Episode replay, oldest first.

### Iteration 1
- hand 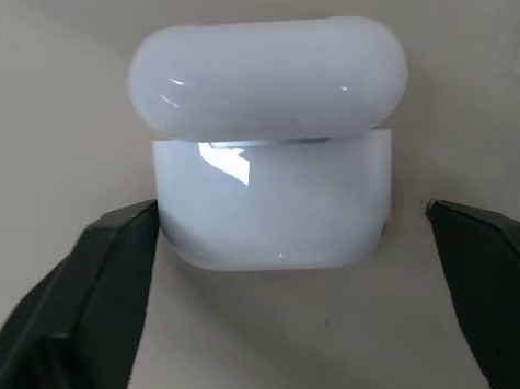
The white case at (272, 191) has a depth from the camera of 8.4 cm.
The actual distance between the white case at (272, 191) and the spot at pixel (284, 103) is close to 2.0 cm.
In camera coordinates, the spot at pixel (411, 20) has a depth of 9.0 cm.

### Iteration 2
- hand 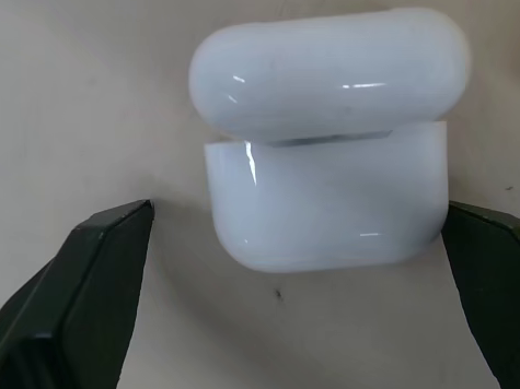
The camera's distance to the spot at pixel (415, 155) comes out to 8.2 cm.
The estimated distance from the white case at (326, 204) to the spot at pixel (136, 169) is 4.5 cm.
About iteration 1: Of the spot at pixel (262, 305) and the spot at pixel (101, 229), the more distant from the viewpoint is the spot at pixel (262, 305).

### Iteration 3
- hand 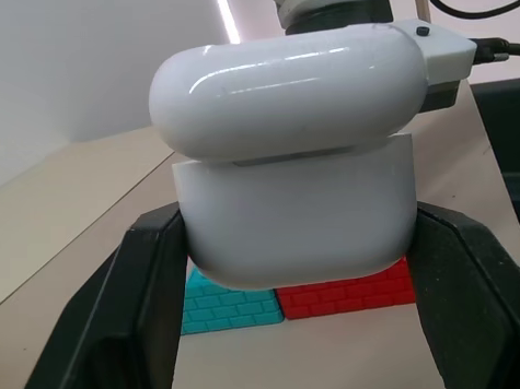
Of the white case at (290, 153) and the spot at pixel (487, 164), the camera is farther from the spot at pixel (487, 164).
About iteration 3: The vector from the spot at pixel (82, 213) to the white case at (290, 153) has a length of 44.9 cm.

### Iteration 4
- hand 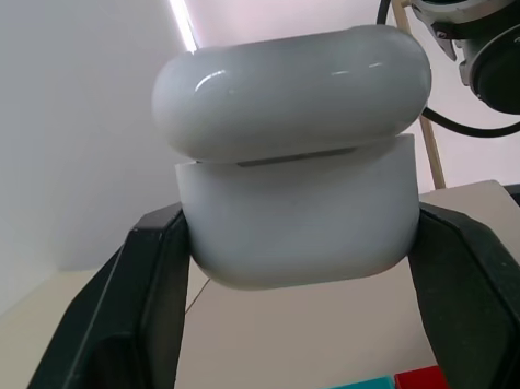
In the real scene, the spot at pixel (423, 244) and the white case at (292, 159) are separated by 3.3 cm, point to point.
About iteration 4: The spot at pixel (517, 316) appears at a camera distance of 6.1 cm.
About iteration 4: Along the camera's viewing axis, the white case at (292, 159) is 8.2 cm out.
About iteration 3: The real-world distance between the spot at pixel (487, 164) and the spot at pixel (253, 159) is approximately 27.5 cm.
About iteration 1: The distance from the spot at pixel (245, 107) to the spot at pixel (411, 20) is 4.5 cm.
